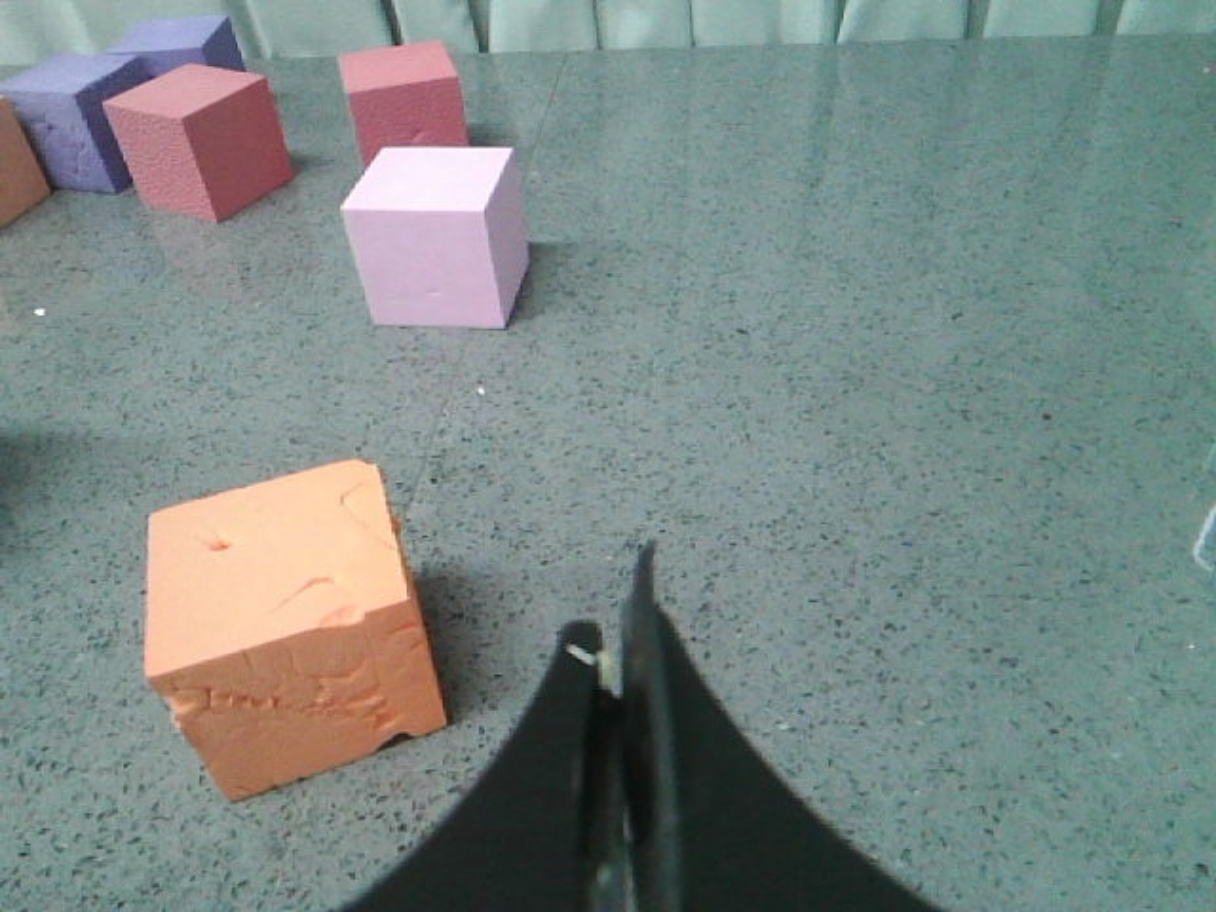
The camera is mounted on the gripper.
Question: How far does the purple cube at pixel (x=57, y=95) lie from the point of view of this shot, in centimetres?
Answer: 51.8 centimetres.

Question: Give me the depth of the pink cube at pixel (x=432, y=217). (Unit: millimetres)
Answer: 392 millimetres.

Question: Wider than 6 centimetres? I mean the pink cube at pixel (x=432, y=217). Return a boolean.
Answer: True

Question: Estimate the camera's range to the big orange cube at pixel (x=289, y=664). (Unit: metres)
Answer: 0.237 metres.

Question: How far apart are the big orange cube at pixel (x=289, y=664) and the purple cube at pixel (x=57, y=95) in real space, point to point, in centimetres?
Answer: 43.2 centimetres.

